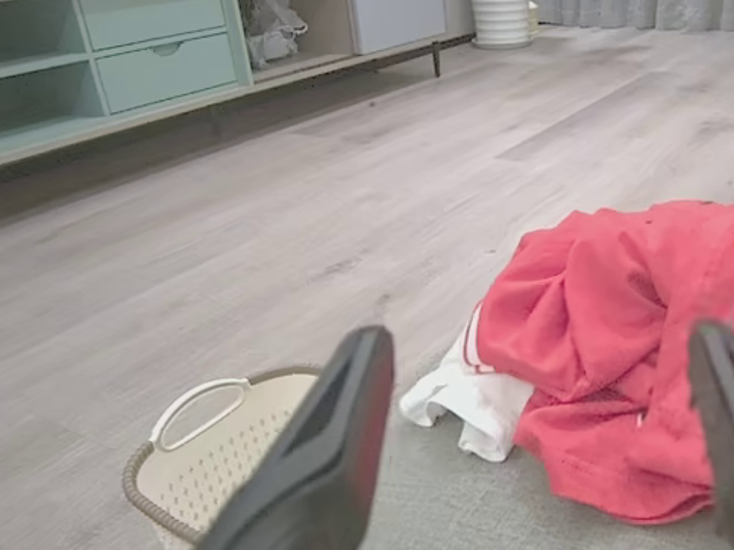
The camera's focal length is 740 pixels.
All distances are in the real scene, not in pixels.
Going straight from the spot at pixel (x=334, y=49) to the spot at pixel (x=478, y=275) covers 1.54 metres.
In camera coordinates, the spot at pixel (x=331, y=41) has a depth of 2.62 metres.
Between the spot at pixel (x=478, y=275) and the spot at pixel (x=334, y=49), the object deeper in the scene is the spot at pixel (x=334, y=49).
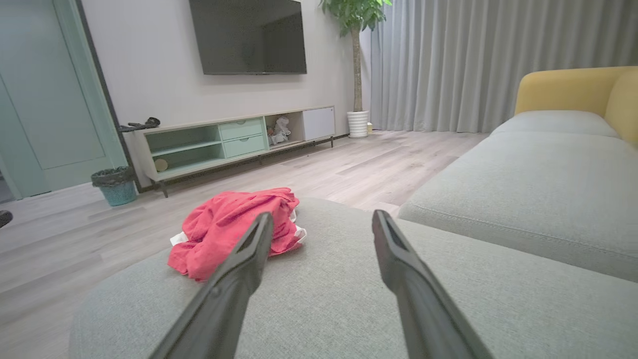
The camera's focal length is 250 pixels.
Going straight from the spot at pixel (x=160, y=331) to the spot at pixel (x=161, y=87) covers 2.23 metres.
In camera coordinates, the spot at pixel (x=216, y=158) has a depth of 2.17 metres.
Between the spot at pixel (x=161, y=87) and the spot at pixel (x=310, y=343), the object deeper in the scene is the spot at pixel (x=161, y=87).
